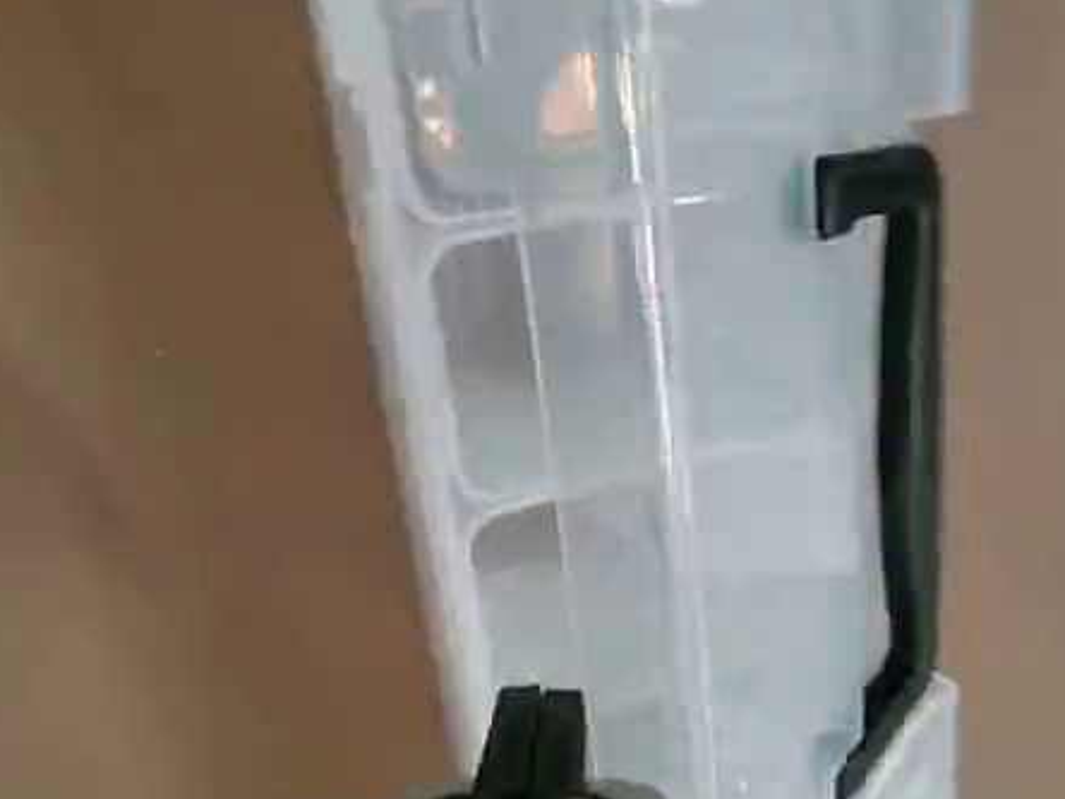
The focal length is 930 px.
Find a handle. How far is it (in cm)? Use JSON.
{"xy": [915, 425], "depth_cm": 24.7}
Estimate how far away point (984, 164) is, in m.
0.326
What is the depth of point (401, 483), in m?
0.281
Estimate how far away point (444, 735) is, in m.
0.309
